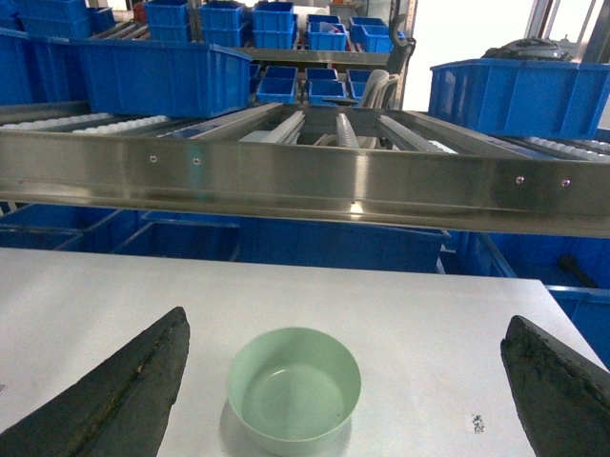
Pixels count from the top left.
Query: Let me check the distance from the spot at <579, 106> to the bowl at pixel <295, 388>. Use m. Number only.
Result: 0.946
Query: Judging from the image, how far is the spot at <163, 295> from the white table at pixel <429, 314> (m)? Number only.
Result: 0.344
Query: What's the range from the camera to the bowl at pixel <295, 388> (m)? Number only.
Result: 0.385
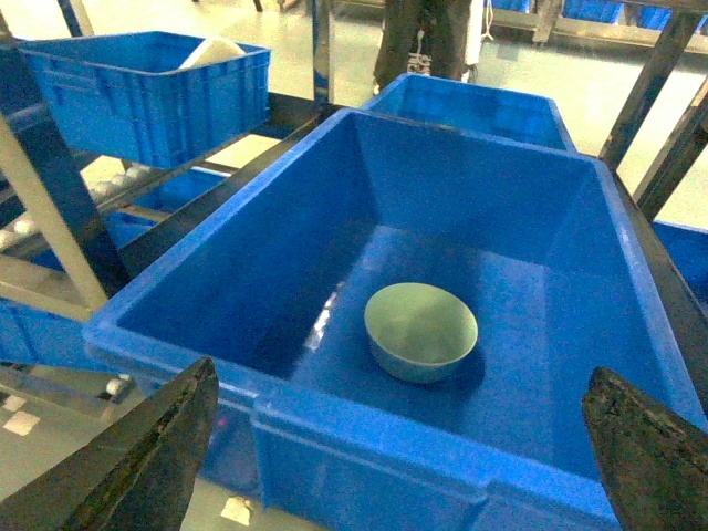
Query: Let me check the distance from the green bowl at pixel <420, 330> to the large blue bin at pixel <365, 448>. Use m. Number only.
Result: 0.328
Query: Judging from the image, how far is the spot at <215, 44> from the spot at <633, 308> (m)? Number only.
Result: 0.945
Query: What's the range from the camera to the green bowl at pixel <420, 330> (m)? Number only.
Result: 0.525
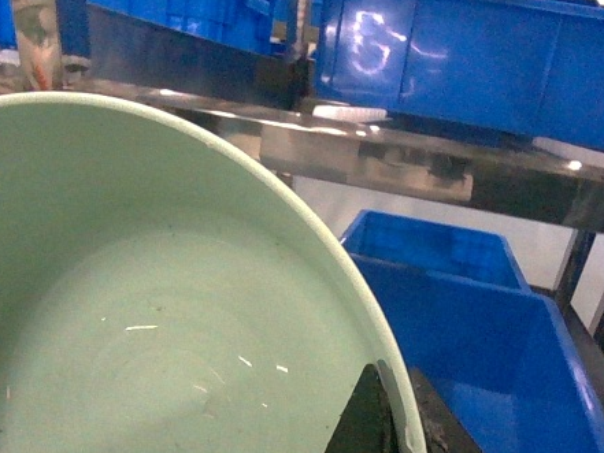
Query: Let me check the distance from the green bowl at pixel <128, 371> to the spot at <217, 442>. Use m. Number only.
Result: 0.026
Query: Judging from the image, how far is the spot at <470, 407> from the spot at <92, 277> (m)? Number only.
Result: 0.774
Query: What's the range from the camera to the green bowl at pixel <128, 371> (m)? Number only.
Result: 0.124
